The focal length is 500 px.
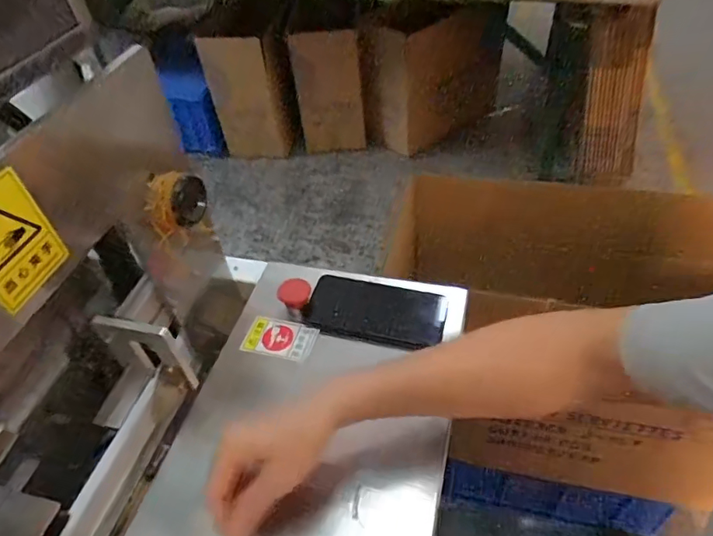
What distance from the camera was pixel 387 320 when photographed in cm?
58.1

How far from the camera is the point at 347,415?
398 millimetres

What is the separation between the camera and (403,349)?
0.57 m

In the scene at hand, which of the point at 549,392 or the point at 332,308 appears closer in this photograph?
the point at 549,392

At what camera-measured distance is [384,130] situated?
2175 mm

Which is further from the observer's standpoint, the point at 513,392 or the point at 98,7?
the point at 98,7

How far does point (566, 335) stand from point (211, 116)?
80.37 inches

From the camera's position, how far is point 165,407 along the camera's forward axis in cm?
51.3

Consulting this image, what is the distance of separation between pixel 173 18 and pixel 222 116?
44.1cm

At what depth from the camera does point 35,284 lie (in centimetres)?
34.9

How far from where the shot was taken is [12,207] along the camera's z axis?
328 millimetres

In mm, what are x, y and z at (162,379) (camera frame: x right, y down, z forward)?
(-193, 111, 498)

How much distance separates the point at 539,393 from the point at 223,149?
2.06 meters

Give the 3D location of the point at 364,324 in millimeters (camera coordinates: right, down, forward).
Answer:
(10, 66, 583)

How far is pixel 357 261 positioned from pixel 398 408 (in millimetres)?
1329

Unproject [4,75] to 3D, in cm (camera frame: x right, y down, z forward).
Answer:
(-29.9, -16.3, 42.1)

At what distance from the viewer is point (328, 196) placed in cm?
189.0

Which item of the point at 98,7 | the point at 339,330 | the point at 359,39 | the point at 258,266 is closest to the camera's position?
the point at 339,330

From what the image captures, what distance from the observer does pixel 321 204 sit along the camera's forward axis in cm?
189.6

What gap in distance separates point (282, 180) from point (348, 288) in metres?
1.33

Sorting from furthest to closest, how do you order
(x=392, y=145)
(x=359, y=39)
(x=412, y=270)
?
(x=392, y=145) → (x=359, y=39) → (x=412, y=270)

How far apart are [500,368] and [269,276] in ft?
1.11

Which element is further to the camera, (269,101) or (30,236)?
(269,101)
